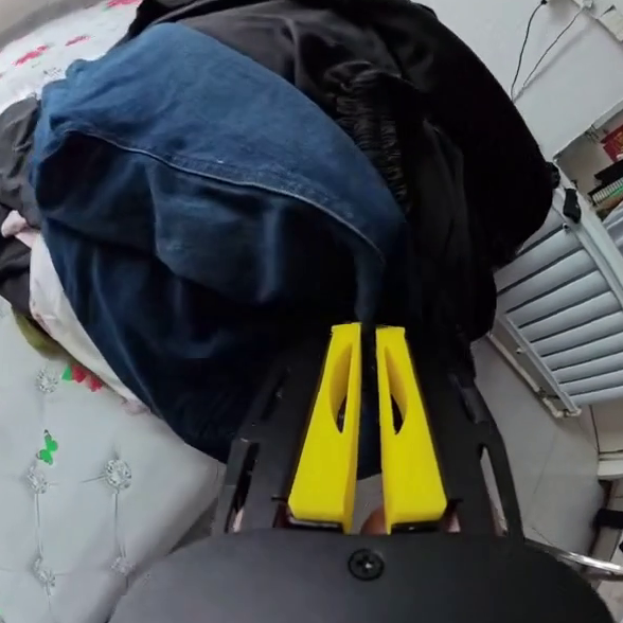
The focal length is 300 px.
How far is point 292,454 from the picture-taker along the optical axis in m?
0.070

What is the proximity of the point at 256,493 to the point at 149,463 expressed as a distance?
0.293 meters

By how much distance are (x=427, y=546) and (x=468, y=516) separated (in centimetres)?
1.6

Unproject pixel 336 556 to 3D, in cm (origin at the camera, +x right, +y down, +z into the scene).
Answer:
(0.3, 4.3, 4.2)

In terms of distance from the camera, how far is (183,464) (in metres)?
0.285

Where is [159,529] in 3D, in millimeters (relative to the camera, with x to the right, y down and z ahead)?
(-179, 235, 257)

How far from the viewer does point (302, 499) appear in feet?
0.194

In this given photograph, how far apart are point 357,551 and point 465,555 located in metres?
0.020

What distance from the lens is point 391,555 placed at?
41mm

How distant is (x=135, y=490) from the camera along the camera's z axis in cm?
25.8

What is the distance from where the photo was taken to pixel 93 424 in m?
0.275

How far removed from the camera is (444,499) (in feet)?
0.177

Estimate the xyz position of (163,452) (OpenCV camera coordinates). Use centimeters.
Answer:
(-16.4, 14.8, 28.2)

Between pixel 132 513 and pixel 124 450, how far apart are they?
0.070 metres

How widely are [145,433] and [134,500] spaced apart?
0.076 metres

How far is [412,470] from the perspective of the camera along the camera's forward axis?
0.202 ft

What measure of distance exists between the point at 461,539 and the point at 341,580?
0.92 inches

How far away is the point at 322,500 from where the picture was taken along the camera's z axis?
58mm
